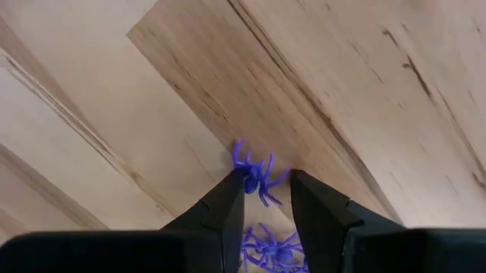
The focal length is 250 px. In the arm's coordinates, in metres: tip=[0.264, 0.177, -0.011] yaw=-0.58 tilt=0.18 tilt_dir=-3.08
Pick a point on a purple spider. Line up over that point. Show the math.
Purple spider: at (254, 174)
Where the gripper would land: (271, 178)
Error right in the picture ≈ -0.007 m
Error up in the picture ≈ 0.004 m
Picture right, in the arm's axes = (cos(yaw), sin(yaw)) = (cos(-0.58), sin(-0.58)) = (0.836, -0.548)
Picture up, in the arm's axes = (-sin(yaw), cos(yaw)) = (0.548, 0.836)
Move = error right · picture right + error up · picture up = -0.007 · (0.836, -0.548) + 0.004 · (0.548, 0.836) = (-0.004, 0.007) m
New position = tip + move = (0.264, 0.177) + (-0.004, 0.007) = (0.260, 0.184) m
Distance to move = √((-0.004)² + 0.007²) = 0.008 m
Already lined up (within 0.02 m)? 0.008 < 0.02, so yes
